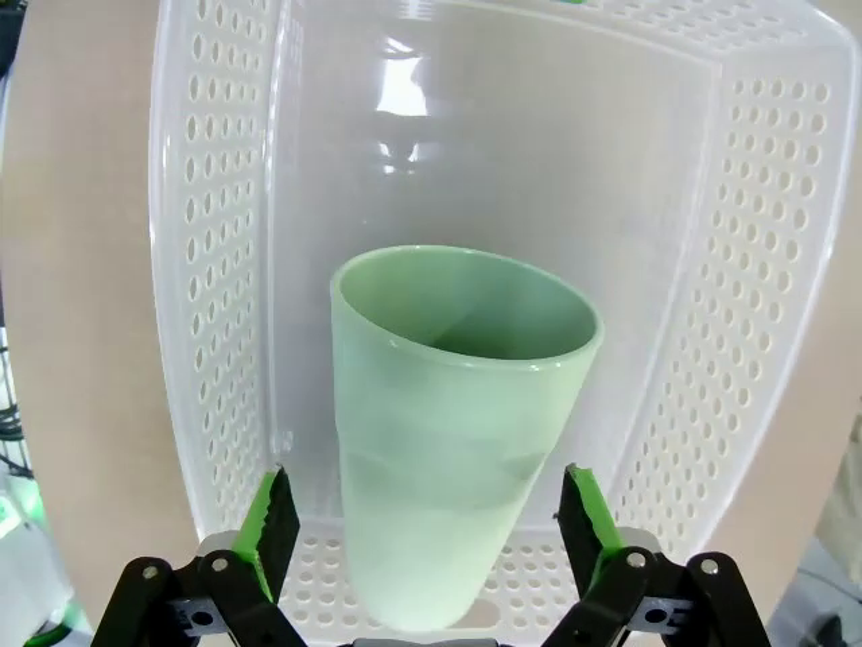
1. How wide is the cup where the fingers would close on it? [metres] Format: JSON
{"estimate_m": 0.072}
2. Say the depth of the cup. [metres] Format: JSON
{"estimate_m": 0.127}
